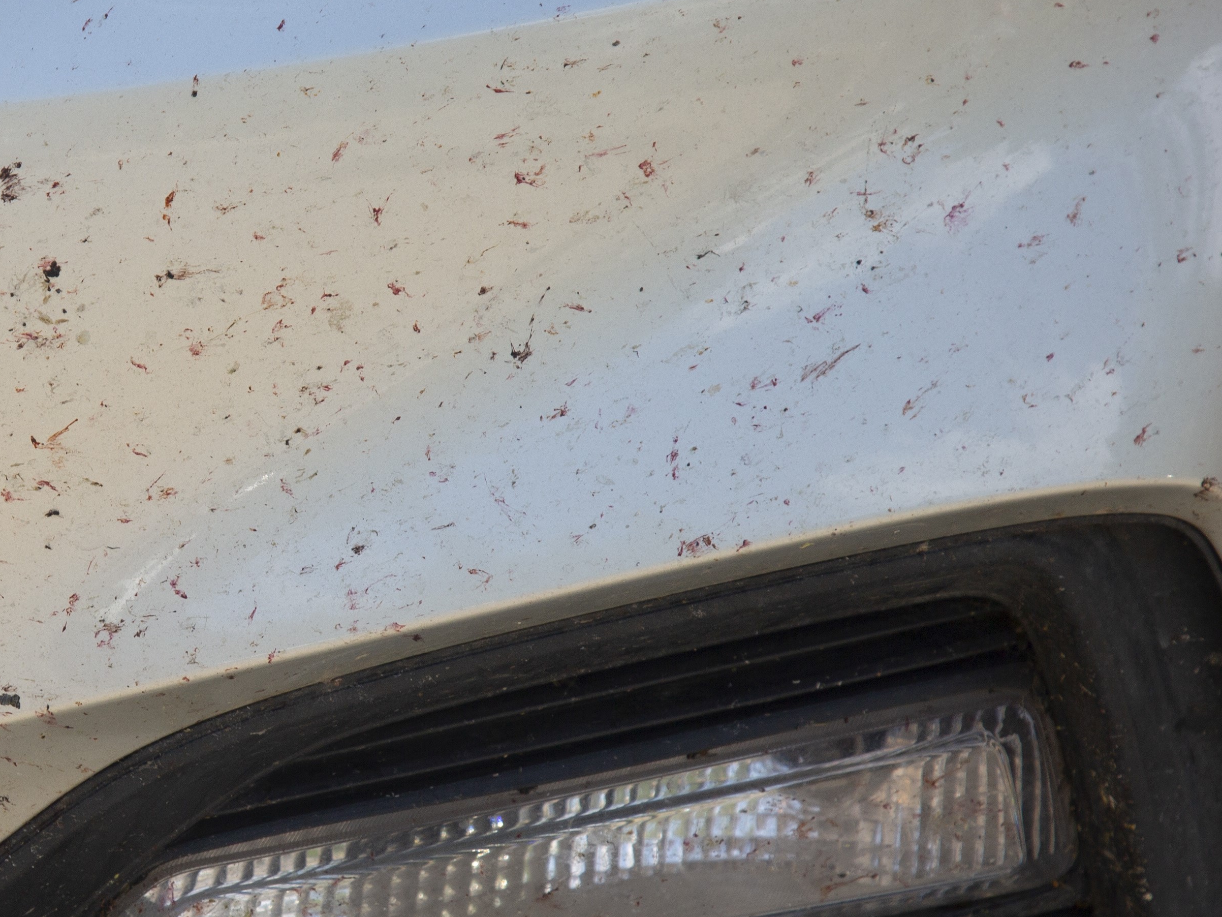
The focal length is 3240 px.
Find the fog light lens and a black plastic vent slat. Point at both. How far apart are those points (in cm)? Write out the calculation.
Fog light lens: pixel (613, 860), depth ≈ 59.7 cm
Black plastic vent slat: pixel (616, 711), depth ≈ 58.9 cm
Difference across the image ≈ 2.8 cm
Depth difference = 59.7 - 58.9 = 0.8 cm
Distance = √(difference across the image² + depth difference²) = √(2.8² + 0.8²) = 2.9 cm
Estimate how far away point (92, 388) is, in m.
0.552
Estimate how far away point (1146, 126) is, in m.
0.554
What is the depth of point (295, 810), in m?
0.593
